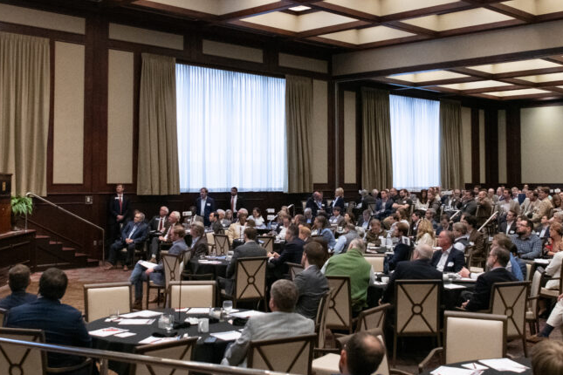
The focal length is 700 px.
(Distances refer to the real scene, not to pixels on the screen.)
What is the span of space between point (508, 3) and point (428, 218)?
4886 mm

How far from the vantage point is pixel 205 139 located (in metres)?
15.4

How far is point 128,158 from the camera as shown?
45.5 ft

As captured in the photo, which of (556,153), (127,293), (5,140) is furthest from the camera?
(556,153)

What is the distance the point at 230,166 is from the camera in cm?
1588

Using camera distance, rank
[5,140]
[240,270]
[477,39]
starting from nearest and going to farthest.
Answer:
[240,270]
[5,140]
[477,39]

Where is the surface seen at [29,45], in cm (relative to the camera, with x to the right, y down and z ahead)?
(-448, -252, 1220)

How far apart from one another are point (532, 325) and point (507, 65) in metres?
12.9

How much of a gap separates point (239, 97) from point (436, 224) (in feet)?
18.8

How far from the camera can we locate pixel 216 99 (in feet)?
51.2

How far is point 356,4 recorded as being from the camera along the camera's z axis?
1316 centimetres

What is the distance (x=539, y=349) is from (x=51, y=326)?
2967 mm

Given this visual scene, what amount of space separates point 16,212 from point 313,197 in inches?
273

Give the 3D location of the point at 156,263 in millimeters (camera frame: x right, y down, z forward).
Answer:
(-1649, 998, 9278)

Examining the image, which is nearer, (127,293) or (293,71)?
(127,293)

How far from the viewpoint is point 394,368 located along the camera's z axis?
610cm

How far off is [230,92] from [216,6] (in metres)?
2.54

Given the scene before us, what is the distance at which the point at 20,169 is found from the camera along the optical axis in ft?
40.0

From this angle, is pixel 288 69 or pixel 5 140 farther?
pixel 288 69

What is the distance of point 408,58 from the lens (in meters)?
16.4

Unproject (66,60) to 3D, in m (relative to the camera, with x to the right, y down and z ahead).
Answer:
(-4.00, -2.37, 12.82)

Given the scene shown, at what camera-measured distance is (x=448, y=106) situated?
23.9 metres

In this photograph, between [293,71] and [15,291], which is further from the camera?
[293,71]
